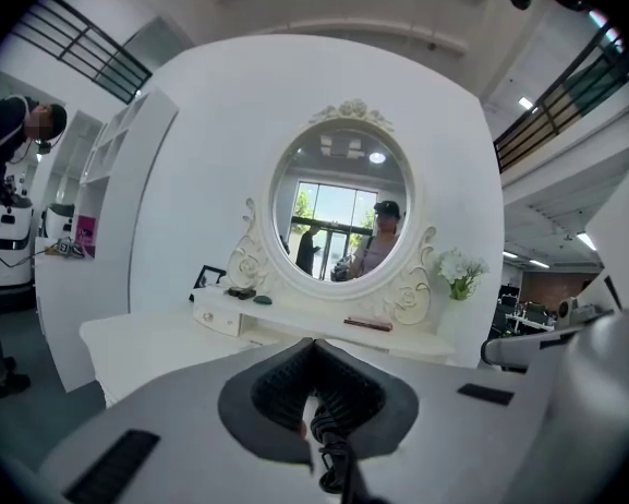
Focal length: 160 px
Prompt: Compare the depth of the spot at x=165, y=320 and the spot at x=178, y=199. Which is farther?
Response: the spot at x=178, y=199

Prompt: the depth at the spot at x=218, y=292? Round it. Write numbers in words.
Response: forty-five centimetres

Prompt: Does the spot at x=400, y=350 fall at a range of less than 20 centimetres from the camera? Write 1 for yes and 0 for no.
Response: 0

Prompt: Need depth of the spot at x=239, y=203 from the camera. Round it. Write numbers in words.
Response: fifty-nine centimetres

Prompt: How far are the spot at x=422, y=262 and the spot at x=330, y=124 from each other? Round it. Write numbers in words.
Response: fifty-seven centimetres

